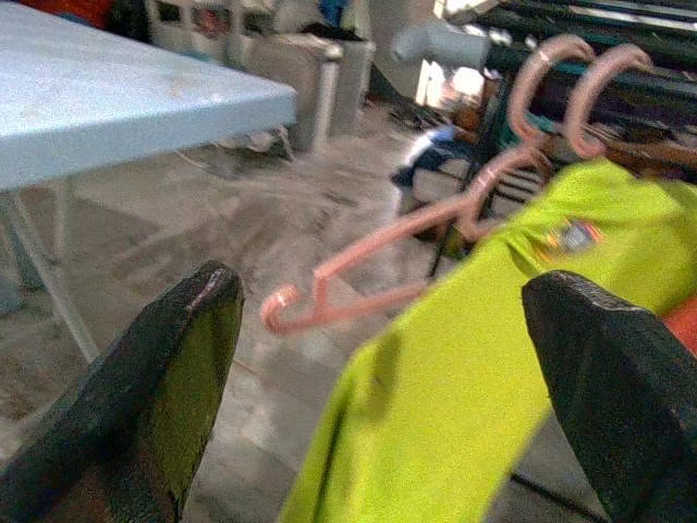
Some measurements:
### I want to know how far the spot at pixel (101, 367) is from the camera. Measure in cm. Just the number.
6.2

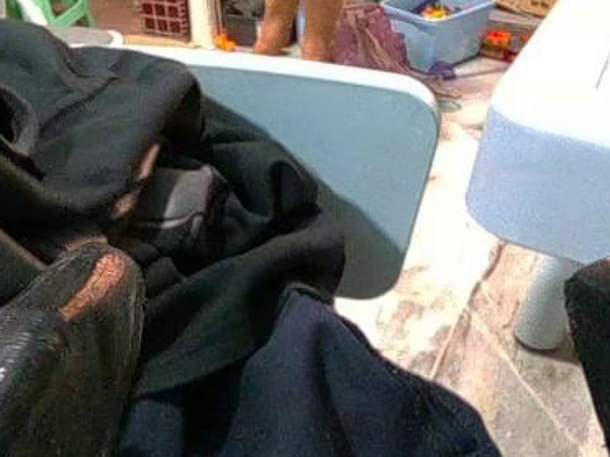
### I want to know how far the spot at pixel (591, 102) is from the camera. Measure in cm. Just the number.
19.3

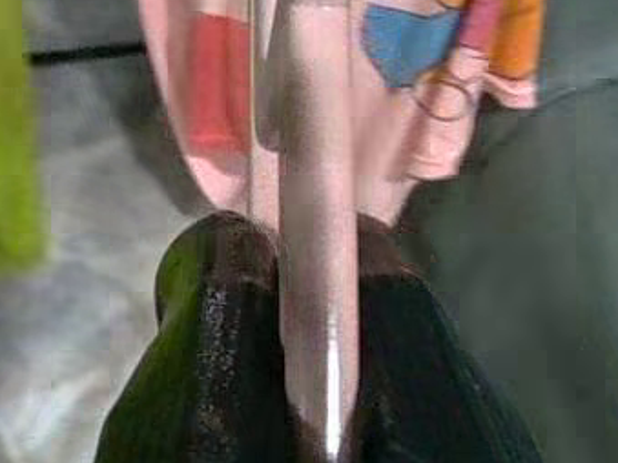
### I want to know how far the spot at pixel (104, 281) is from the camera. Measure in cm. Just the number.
83.7

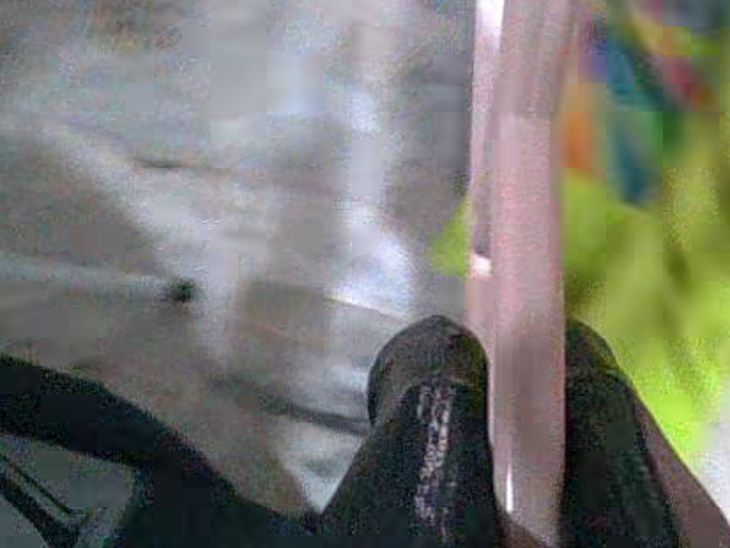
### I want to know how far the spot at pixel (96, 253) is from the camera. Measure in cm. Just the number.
91.9

